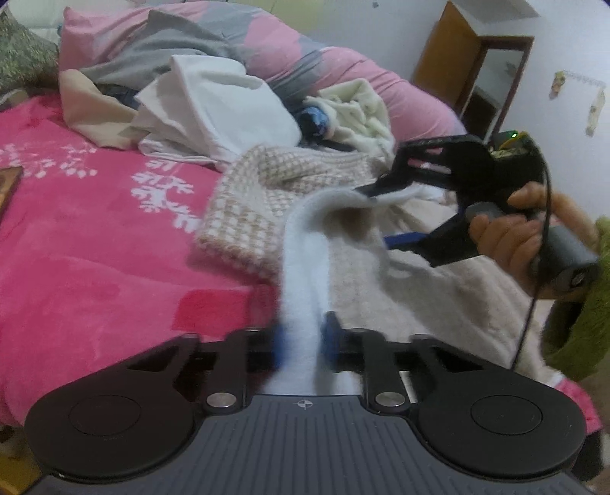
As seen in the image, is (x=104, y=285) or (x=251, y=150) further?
(x=251, y=150)

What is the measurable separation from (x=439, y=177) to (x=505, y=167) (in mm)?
66

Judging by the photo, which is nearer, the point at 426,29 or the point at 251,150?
the point at 251,150

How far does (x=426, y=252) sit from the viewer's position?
0.282 meters

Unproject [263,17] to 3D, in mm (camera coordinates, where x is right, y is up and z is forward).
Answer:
(-114, 608, 560)

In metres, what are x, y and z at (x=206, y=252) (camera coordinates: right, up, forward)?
(-0.073, -0.001, 0.198)

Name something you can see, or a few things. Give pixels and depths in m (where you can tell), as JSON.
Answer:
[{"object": "bright pink cover", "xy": [95, 229], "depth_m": 0.185}, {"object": "white folded cloth", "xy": [214, 110], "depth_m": 0.359}, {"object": "brown door", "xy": [439, 65], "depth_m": 2.021}, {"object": "pink-grey duvet", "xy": [305, 57], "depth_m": 0.624}, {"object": "cream fleece", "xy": [358, 110], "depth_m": 0.621}, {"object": "long white garment", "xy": [305, 248]}]

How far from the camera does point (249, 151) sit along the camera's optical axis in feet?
0.985

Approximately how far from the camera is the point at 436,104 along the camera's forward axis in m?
0.826

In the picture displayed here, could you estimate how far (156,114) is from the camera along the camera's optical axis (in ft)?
1.075

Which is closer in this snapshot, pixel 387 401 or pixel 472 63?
pixel 387 401

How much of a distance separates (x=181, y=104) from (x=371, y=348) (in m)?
0.393

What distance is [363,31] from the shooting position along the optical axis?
6.550 feet

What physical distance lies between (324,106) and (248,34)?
0.271 meters

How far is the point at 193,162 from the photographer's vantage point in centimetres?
35.5

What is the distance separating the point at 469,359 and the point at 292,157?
0.324 meters

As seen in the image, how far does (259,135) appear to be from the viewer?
0.413 meters

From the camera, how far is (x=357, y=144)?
0.638 m
